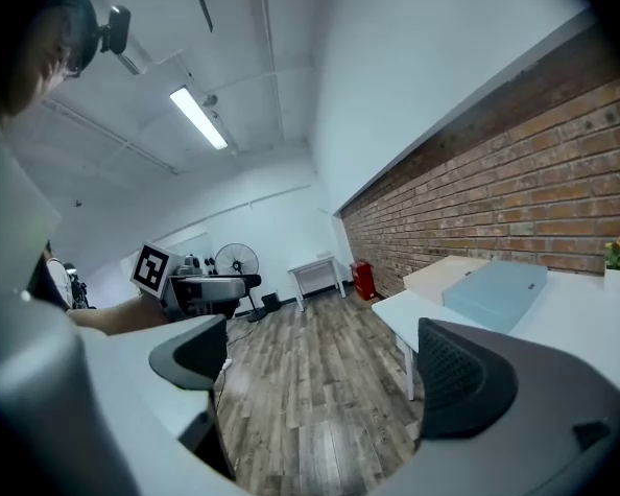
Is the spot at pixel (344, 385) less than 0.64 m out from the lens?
no

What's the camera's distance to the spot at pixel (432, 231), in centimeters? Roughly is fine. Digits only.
84

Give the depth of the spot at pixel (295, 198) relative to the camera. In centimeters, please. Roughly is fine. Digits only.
293

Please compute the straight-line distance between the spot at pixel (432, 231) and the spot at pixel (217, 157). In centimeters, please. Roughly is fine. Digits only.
382

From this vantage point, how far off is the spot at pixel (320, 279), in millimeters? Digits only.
3024

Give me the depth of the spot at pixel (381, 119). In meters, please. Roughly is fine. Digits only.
0.75

